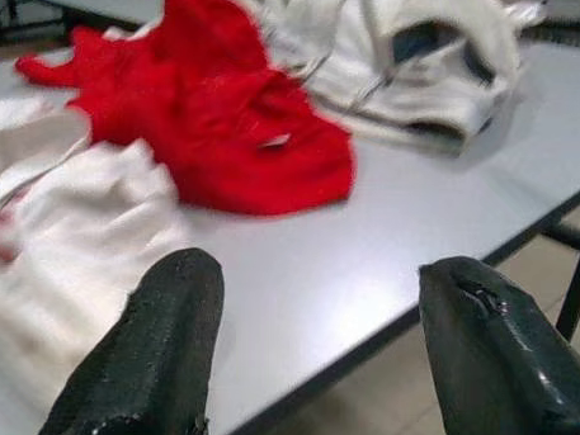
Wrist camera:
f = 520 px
Compute the depth of point [303, 250] in camera coordinates. Use inches. Reply in plain English.
Point [303, 250] is at a depth of 13.1 inches.
How far does the camera sit from point [312, 169]? Use inches. Reply in plain English.
In this image, the depth of point [312, 169] is roughly 15.9 inches.
How much farther off is point [28, 360] than point [513, 387]? Use inches. Reply in plain English.
The offset in depth of point [28, 360] relative to point [513, 387] is 7.3 inches.
